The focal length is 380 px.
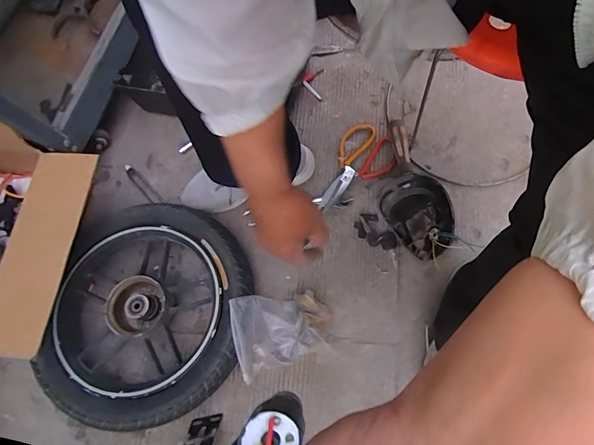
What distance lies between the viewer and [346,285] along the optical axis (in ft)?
2.22

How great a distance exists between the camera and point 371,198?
27.95 inches

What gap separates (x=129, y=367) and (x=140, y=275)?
166 millimetres

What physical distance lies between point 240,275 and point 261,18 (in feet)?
1.42

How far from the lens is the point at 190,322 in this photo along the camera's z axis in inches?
27.23

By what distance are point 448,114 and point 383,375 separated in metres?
0.52

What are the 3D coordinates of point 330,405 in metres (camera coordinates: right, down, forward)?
(0.058, 0.295, 0.609)

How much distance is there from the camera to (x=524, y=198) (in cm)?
29.6

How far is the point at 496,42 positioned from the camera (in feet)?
1.40

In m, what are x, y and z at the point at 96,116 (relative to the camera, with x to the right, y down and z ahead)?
(-0.358, -0.194, 0.751)

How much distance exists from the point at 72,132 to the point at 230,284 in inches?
14.95

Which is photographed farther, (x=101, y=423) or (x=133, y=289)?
(x=133, y=289)

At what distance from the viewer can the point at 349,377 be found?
0.62m

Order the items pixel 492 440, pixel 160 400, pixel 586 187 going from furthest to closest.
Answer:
pixel 160 400, pixel 586 187, pixel 492 440

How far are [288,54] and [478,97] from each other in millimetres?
595

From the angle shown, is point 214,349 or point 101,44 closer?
point 214,349

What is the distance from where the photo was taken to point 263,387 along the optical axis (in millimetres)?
645

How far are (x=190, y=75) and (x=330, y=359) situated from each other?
508 mm

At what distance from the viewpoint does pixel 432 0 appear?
0.32m

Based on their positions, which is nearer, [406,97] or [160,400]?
[160,400]

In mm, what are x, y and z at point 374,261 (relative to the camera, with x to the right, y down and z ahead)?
(145, 72, 675)

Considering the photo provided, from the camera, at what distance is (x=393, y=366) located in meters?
0.61

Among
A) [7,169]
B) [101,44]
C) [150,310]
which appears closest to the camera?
[150,310]
